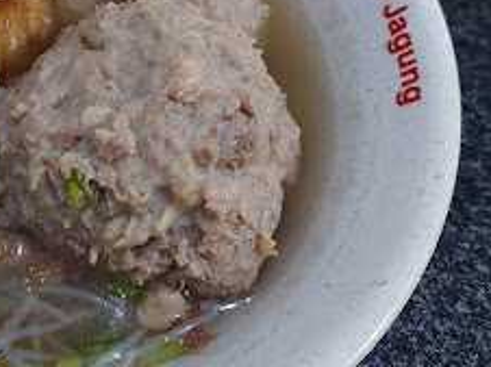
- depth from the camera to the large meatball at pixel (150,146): 31 centimeters
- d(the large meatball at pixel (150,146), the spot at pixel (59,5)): 8 centimeters
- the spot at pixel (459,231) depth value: 37 centimeters
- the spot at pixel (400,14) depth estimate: 33 centimeters
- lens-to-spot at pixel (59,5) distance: 38 centimeters
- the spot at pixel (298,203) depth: 34 centimeters
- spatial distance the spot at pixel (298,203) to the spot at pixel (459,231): 6 centimeters
